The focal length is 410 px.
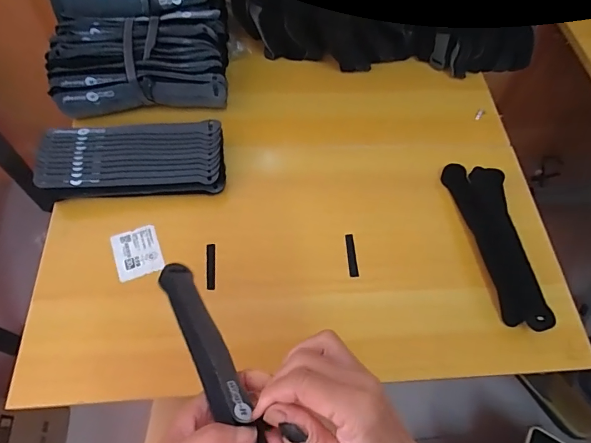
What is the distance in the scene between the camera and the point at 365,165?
1.794 ft

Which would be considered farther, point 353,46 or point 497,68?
point 497,68

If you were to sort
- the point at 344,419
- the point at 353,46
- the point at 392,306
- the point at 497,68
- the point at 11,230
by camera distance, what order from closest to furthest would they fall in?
the point at 344,419, the point at 392,306, the point at 353,46, the point at 497,68, the point at 11,230

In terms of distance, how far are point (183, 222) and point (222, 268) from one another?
75 mm

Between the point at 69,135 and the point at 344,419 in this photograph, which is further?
the point at 69,135

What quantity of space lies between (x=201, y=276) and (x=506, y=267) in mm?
338

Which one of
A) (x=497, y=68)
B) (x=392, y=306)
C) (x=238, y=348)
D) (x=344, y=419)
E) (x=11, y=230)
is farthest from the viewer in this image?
(x=11, y=230)

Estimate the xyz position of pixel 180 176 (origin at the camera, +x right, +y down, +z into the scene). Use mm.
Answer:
(-136, -53, 480)

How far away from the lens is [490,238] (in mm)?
471

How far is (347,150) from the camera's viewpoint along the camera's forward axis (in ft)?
1.84

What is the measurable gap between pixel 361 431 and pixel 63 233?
0.39 meters

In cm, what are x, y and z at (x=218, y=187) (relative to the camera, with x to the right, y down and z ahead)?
(-9.2, -4.1, 48.4)

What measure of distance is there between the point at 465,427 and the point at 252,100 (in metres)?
0.78

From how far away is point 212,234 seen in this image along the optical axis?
0.48 meters

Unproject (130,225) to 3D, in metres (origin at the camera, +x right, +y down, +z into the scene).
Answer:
(-0.192, 0.005, 0.473)

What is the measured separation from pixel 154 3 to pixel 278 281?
41.4cm

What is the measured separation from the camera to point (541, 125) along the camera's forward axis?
1.05 meters

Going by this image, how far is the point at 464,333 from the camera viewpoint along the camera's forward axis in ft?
1.46

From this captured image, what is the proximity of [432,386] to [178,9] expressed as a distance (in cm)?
81.9

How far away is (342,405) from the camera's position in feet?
0.76

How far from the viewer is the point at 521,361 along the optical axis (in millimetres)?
438

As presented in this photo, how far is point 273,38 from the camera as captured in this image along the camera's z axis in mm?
572

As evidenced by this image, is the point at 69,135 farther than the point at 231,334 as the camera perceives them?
Yes
